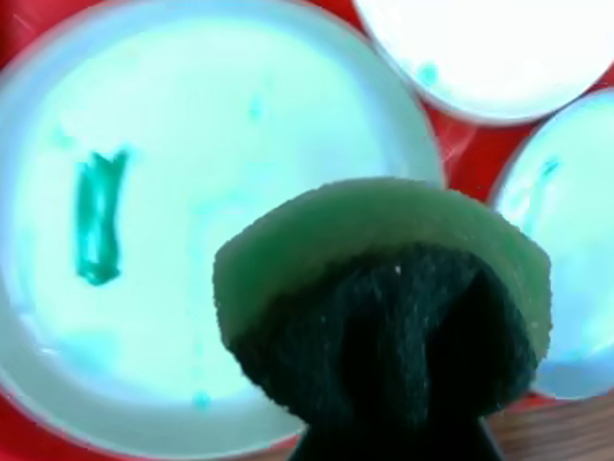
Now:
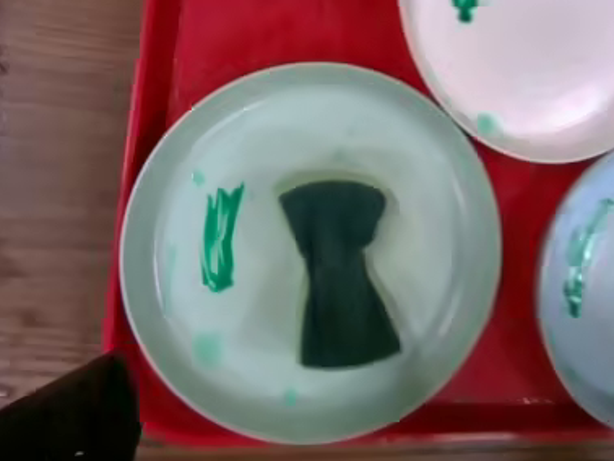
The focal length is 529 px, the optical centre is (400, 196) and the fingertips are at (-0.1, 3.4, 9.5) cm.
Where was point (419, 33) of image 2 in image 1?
out of view
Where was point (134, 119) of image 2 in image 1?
out of view
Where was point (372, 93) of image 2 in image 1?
[296, 30]
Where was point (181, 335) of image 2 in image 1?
[47, 340]
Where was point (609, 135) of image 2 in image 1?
[562, 91]
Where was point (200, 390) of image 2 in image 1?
[78, 407]
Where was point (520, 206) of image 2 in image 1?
[463, 170]
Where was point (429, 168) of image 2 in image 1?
[363, 129]
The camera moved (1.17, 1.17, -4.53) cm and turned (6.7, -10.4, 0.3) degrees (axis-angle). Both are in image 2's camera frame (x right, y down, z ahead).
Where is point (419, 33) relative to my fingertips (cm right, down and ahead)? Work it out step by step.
In image 1: out of view, so can't triangulate
Estimated depth ≈ 26.9 cm
Right of the camera = (x - centre x) × depth / focal length = (419 - 400) × 26.9 / 529 = 1.0 cm
Down from the camera = (y - centre y) × depth / focal length = (33 - 196) × 26.9 / 529 = -8.3 cm
From the fingertips = (right, down, depth) - fingertips = (1.0, -8.3, 26.9) - (-0.1, 3.4, 9.5) = (1.1, -11.7, 17.4) cm
Would closing now pinch that exact spot? no
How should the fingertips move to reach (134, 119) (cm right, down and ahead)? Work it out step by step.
In image 1: out of view, so can't triangulate
Estimated depth ≈ 23.6 cm
Right of the camera = (x - centre x) × depth / focal length = (134 - 400) × 23.6 / 529 = -11.9 cm
Down from the camera = (y - centre y) × depth / focal length = (119 - 196) × 23.6 / 529 = -3.4 cm
From the fingertips = (right, down, depth) - fingertips = (-11.9, -3.4, 23.6) - (-0.1, 3.4, 9.5) = (-11.8, -6.8, 14.1) cm
Would closing now pinch that exact spot? no
